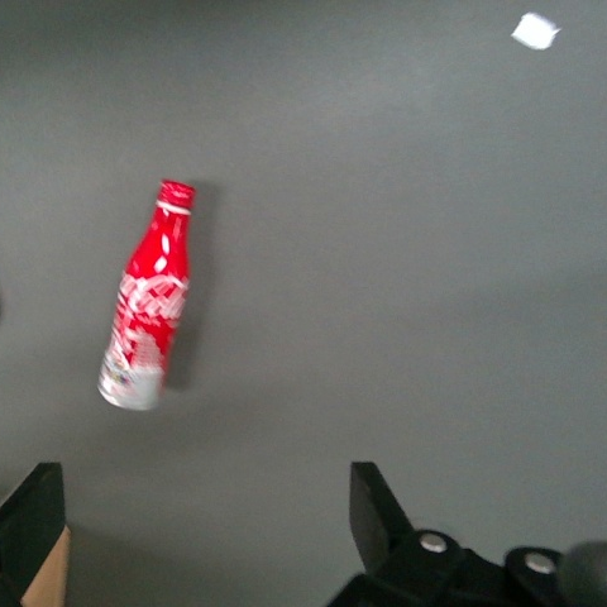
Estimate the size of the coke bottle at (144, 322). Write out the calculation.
Actual size ≈ 18.5 cm
Opposite edges: (124, 407), (179, 184)
Size in pixels = √((179 - 124)² + (407 - 184)²) = 230 px
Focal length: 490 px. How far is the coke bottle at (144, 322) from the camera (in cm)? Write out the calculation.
Depth = focal length · actual size / size in pixels = 490 · 18.5 / 230 = 39.4 cm
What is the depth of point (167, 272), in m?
0.376
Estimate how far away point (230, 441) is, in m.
0.458
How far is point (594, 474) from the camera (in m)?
0.452
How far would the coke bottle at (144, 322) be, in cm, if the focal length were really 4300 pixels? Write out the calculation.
Depth = focal length · actual size / size in pixels = 4300 · 18.5 / 230 = 345.9 cm
